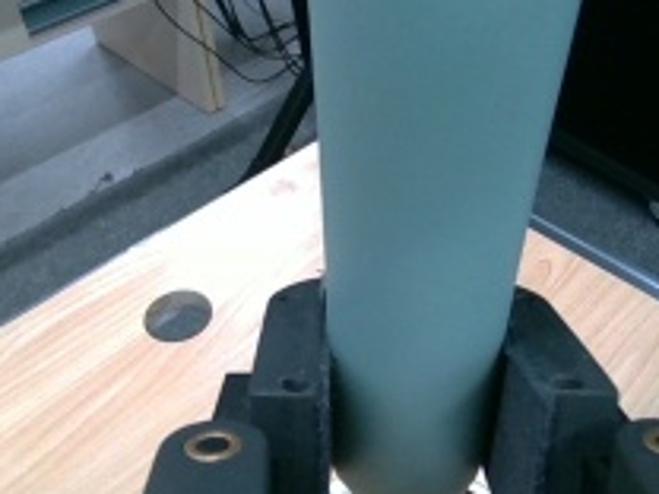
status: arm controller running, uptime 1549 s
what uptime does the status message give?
the uptime given is 1549 s.
Need to know if pixel column 188, row 14 is further from the camera than pixel column 565, row 467. (Y/N)
Y
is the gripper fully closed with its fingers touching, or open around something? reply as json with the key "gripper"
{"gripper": "open around something"}
Estimate the camera's range to pixel column 159, row 413. Tell me briefly.
Pixel column 159, row 413 lies at roughly 43.3cm from the camera.
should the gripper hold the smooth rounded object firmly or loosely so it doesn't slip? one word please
firmly
What's the distance to the spot located at column 435, row 204 from the camera position? Use a full sentence.
In this image, the depth of the spot located at column 435, row 204 is roughly 7.1cm.
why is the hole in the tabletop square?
it's actually round
